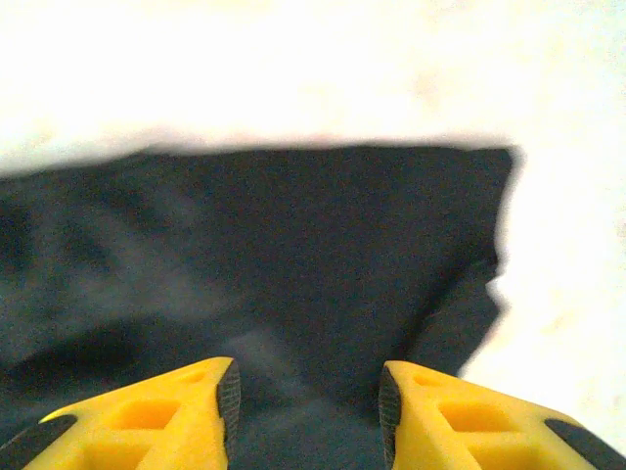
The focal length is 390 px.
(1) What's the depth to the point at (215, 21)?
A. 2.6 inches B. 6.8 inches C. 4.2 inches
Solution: B.
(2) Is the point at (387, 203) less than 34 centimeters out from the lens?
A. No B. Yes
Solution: B.
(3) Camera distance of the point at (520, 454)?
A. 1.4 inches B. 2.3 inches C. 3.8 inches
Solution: B.
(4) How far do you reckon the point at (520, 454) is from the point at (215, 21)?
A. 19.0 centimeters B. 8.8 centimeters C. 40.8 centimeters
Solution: A.
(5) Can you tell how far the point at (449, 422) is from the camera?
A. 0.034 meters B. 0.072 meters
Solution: B.
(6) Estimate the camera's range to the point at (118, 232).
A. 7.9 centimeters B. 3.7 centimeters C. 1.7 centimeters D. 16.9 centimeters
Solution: D.
